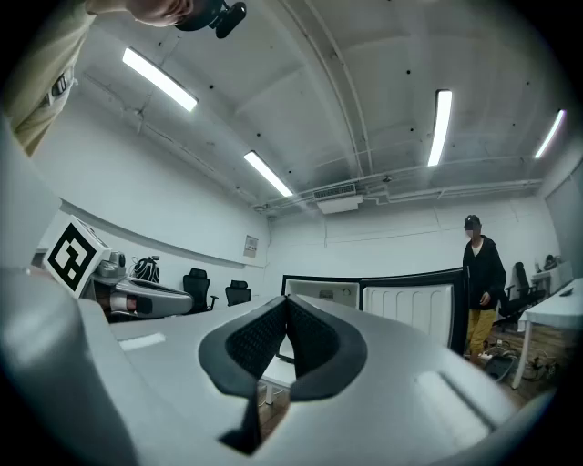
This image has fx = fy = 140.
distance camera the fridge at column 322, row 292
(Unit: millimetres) 820 mm
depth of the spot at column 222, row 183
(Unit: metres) 2.918 m
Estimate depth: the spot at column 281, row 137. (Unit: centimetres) 215.7 cm
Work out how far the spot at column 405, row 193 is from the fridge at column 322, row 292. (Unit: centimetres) 265.8 cm
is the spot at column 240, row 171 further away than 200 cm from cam Yep
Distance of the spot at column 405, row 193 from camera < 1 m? Nope
